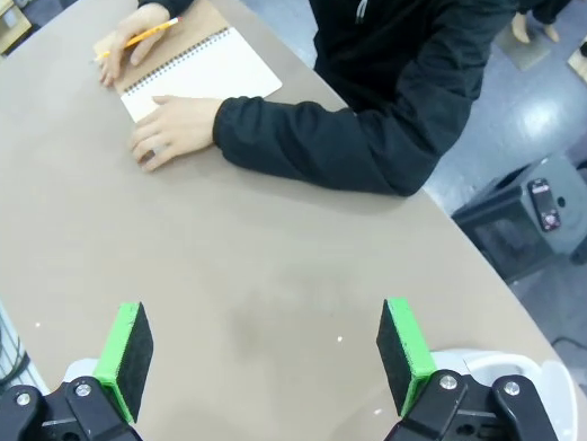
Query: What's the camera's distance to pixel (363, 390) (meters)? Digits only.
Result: 0.477
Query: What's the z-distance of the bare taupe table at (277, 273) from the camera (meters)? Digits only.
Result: 0.514
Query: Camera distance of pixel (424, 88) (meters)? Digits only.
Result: 0.449
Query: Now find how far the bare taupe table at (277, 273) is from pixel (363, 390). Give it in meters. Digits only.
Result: 0.184
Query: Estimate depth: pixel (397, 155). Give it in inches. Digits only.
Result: 18.3
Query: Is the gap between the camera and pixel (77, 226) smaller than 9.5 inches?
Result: no
